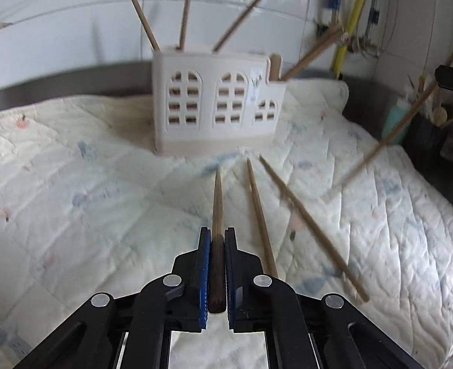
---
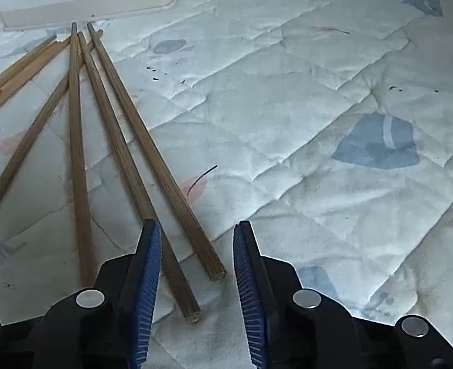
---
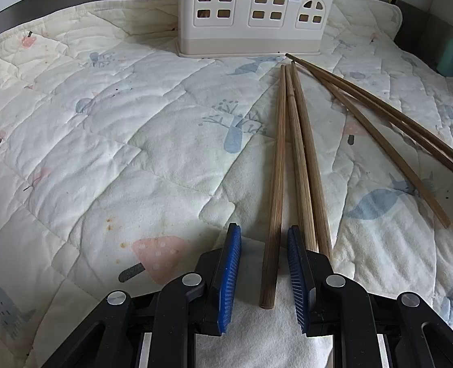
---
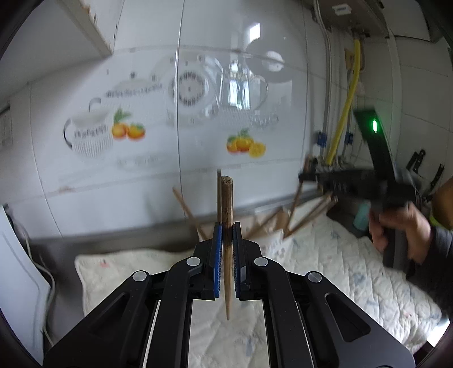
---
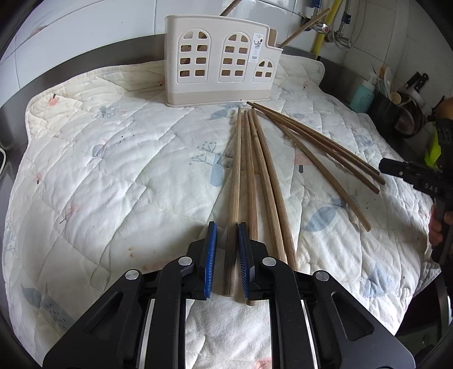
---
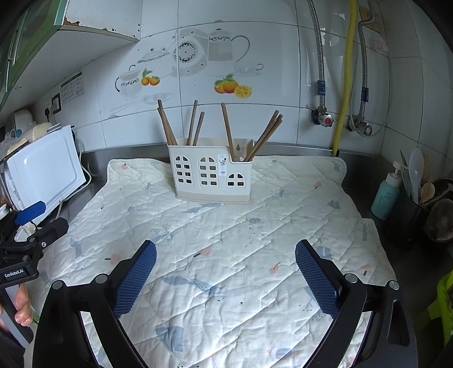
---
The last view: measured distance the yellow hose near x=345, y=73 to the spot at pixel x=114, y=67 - 67.9 cm
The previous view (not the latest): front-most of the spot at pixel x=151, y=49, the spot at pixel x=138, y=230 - the spot at pixel x=138, y=230
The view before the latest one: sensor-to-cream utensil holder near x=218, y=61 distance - 20.4 cm
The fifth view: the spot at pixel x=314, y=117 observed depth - 28.3 cm
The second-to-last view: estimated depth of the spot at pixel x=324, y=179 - 17.6 cm
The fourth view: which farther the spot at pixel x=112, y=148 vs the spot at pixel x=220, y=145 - the spot at pixel x=220, y=145
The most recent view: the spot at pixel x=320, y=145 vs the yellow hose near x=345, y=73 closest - the yellow hose near x=345, y=73
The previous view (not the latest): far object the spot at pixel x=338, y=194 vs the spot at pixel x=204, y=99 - the spot at pixel x=204, y=99
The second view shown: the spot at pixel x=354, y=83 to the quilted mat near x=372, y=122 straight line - 3.4 cm
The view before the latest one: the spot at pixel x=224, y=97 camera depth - 25.5 cm
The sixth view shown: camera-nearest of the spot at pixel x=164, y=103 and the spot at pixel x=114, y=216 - the spot at pixel x=114, y=216
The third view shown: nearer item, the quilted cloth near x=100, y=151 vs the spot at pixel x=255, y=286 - the spot at pixel x=255, y=286
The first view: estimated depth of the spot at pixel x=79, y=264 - 16.9 cm
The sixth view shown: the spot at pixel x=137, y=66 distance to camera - 40.8 cm
